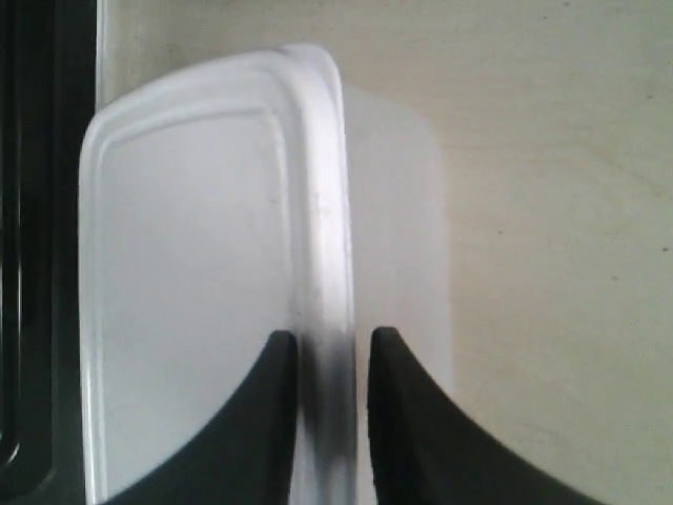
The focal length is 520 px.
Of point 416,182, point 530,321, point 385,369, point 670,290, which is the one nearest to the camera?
point 385,369

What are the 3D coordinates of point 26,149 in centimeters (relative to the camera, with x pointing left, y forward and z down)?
(17.0, 28.9, -4.4)

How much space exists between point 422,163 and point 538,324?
0.194 feet

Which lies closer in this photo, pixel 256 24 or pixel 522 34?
pixel 522 34

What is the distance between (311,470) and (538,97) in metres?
0.11

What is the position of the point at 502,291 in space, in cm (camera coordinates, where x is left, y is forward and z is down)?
(-4.7, 14.8, 1.7)

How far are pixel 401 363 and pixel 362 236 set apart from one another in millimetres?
87

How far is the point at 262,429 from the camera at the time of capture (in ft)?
0.25

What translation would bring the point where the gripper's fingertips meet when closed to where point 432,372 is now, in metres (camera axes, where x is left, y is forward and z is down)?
(-0.031, 0.043, 0.013)

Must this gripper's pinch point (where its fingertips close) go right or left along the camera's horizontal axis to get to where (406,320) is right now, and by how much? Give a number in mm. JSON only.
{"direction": "right", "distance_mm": 24}

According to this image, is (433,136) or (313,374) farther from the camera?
(433,136)

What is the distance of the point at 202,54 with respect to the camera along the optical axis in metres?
0.24

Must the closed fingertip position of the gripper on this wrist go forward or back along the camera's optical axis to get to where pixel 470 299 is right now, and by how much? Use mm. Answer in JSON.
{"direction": "forward", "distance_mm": 34}

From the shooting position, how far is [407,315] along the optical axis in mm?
170

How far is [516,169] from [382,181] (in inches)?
1.83

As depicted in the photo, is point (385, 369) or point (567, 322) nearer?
point (385, 369)

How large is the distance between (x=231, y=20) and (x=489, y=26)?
0.12 metres

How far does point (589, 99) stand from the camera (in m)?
0.13

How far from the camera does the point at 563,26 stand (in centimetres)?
13.5

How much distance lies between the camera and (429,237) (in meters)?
0.16

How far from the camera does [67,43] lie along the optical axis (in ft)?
0.98

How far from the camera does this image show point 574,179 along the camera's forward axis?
134 millimetres

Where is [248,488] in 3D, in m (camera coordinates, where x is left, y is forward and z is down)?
(0.010, 0.061, 0.030)

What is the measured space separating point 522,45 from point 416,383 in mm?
100

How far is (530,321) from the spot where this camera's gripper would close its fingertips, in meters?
0.06

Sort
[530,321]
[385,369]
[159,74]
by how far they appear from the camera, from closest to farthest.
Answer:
[385,369] < [530,321] < [159,74]

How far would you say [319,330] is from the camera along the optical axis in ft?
0.37
